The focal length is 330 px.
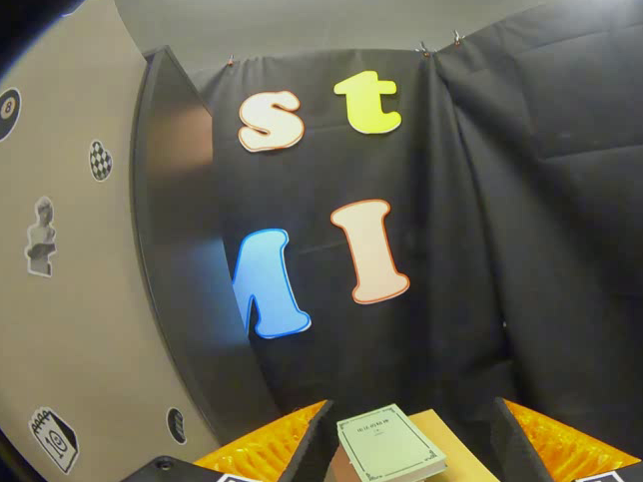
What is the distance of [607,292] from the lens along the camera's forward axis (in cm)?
42.9

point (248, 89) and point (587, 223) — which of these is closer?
point (587, 223)

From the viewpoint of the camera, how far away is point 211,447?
0.940 ft

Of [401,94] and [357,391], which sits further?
[401,94]

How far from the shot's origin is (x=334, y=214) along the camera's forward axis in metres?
0.835

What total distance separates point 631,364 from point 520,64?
2.889ft

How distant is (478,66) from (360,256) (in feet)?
2.461

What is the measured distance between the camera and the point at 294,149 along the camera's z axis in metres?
0.853

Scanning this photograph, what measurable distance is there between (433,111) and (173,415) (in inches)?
40.75

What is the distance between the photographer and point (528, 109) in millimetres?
600

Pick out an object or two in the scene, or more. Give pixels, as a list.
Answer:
- open door (40,277)

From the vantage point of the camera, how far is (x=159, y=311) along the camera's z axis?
1.004 feet

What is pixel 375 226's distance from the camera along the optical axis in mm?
839

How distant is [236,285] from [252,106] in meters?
0.568

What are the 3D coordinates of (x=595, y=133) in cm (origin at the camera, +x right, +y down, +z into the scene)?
(53.8, -28.8, 44.3)

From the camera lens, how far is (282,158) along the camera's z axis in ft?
2.766

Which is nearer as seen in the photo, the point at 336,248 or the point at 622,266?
the point at 622,266

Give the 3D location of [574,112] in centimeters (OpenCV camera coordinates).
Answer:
(52.0, -35.7, 48.4)
